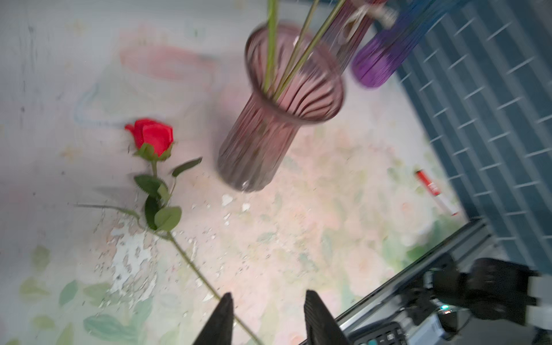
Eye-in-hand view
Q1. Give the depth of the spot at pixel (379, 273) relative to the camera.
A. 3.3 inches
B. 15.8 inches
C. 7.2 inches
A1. B.

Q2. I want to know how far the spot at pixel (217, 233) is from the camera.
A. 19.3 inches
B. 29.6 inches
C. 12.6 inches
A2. C.

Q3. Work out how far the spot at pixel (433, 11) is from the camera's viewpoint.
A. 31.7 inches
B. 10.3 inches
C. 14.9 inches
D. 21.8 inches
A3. C.

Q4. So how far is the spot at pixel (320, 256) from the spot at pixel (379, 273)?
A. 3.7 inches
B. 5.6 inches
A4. B.

